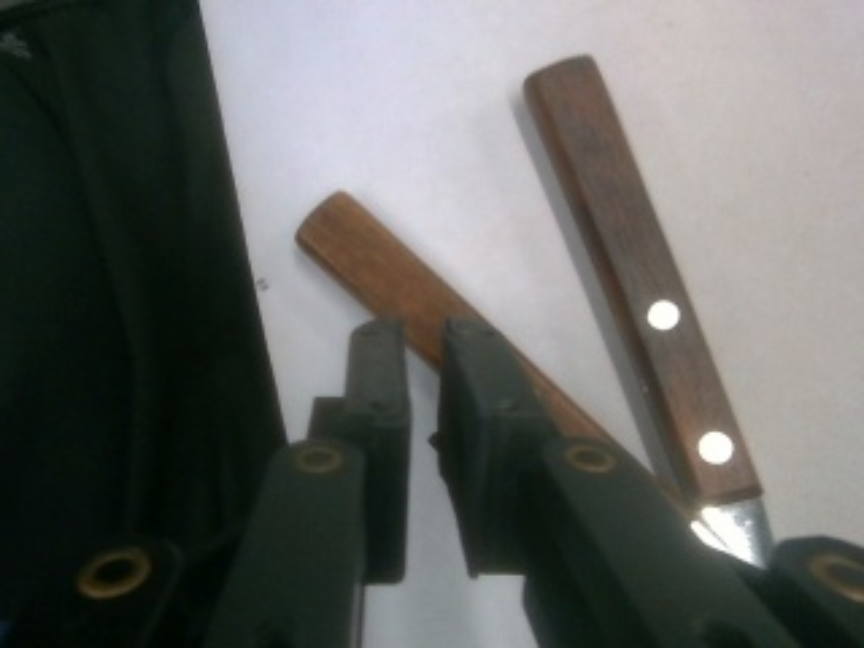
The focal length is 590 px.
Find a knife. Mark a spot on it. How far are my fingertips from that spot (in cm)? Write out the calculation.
Where the fingertips would meet: pixel (415, 358), depth: about 11.2 cm
Knife: pixel (565, 93), depth: about 12.8 cm
Ahead = object depth - fingertip depth = 12.8 - 11.2 = 1.6 cm
Right of the fingertips: about 3.4 cm
Down from the fingertips: about -5.7 cm
Distance = sqrt(ahead^2 + right^2 + down^2) = sqrt(1.6^2 + 3.4^2 + (-5.7)^2) = 6.8 cm
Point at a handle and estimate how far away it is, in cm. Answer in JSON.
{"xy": [346, 241], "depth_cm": 12.7}
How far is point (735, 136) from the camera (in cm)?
13.1
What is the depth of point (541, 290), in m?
0.130
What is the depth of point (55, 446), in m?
0.172
